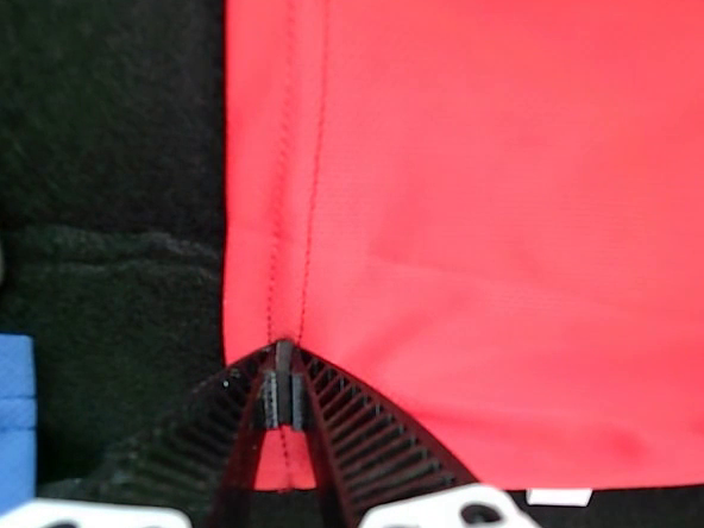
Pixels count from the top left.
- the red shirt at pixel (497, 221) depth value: 15.3 cm
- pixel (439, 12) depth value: 13.6 cm
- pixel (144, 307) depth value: 15.3 cm
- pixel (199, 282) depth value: 15.2 cm
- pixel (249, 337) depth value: 14.6 cm
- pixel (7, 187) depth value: 14.0 cm
